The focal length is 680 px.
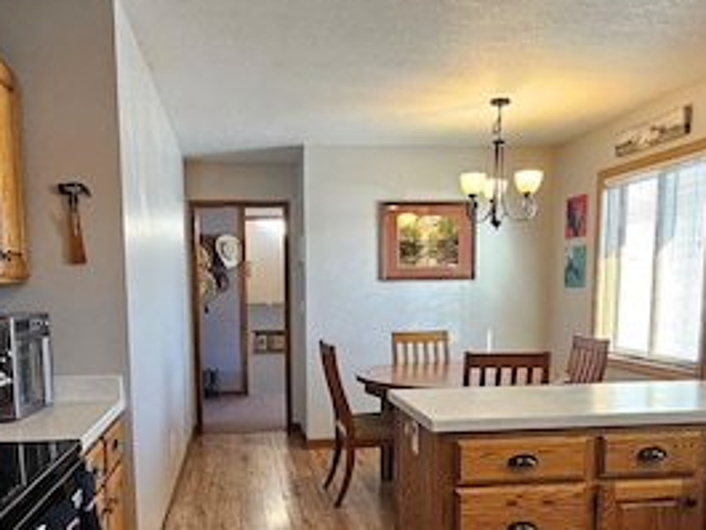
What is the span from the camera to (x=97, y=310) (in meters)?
2.59

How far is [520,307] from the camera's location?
5.80m

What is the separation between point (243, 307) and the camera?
7275 millimetres

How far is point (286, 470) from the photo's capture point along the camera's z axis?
15.6 ft

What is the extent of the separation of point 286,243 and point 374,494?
2.79 metres

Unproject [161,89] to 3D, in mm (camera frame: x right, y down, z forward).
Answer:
(-1095, -944, 3962)

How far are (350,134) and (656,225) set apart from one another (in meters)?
2.18

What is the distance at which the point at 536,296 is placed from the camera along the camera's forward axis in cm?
583

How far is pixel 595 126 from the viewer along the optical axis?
5.25m

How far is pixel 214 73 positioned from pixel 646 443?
2.73 meters

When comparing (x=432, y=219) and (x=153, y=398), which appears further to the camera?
(x=432, y=219)

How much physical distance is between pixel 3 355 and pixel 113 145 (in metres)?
0.95

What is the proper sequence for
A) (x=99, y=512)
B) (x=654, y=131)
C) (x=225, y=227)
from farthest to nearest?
1. (x=225, y=227)
2. (x=654, y=131)
3. (x=99, y=512)

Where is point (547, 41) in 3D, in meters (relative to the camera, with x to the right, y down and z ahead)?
(0.88, -0.99, 3.45)

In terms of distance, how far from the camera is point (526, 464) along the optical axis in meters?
2.22

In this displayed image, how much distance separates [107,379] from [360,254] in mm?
3217

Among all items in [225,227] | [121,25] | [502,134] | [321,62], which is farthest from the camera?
[225,227]

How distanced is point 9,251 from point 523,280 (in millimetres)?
4338

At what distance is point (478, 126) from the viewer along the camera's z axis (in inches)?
200

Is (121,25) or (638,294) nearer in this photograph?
(121,25)

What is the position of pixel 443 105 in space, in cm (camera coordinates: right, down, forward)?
(54, -94, 451)

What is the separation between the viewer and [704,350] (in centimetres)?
391
